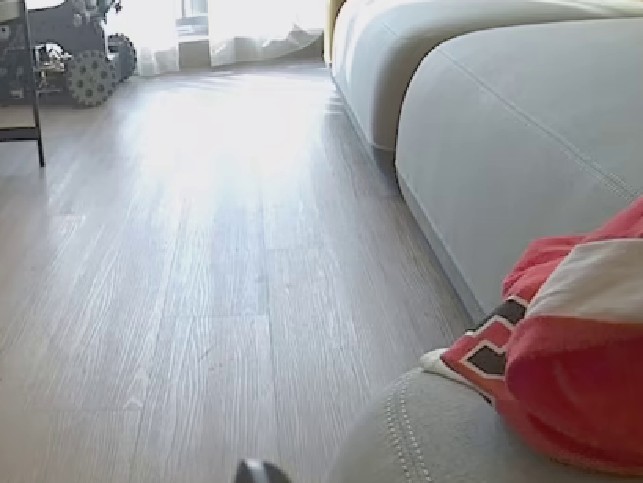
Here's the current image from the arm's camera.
The camera sees point 373,458 at a depth of 0.47 m.
Measured from the camera, point 257,238 is 1.73 m away.
From point 257,238 to point 631,390 it is 1.39 m.
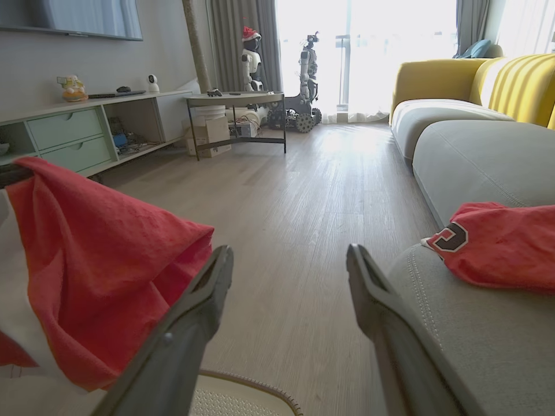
The camera sees point 348,54 at a depth of 3.63 m.
Measured from the camera, point 219,22 is 3.65 m away.
From point 348,54 to point 269,278 it is 3.60 m.
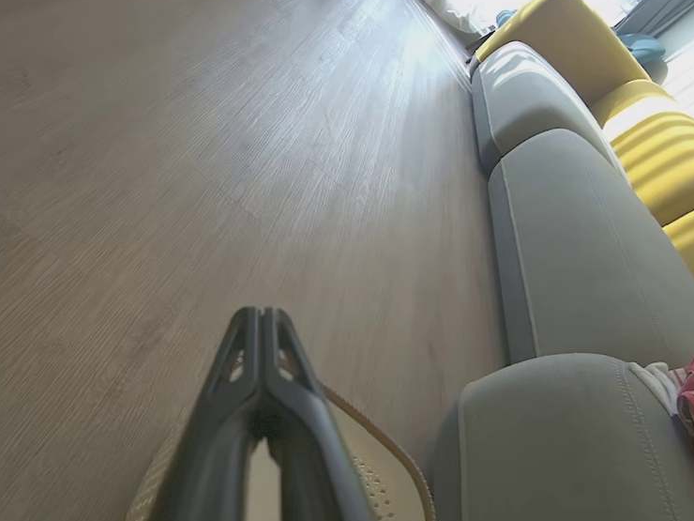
The camera sees point 444,498 at a depth of 0.67 m.
Measured from the camera, point 388,50 is 2.15 m away.
From point 388,50 to point 497,188 it is 0.89 m.
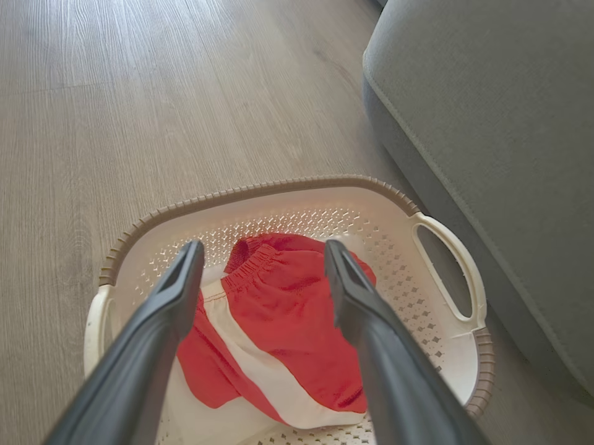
The camera sees point 432,197 at a depth of 0.43 m.
Measured from the camera, point 507,207 is 0.34 m away.
From point 573,224 to point 432,197 it is 0.16 m.
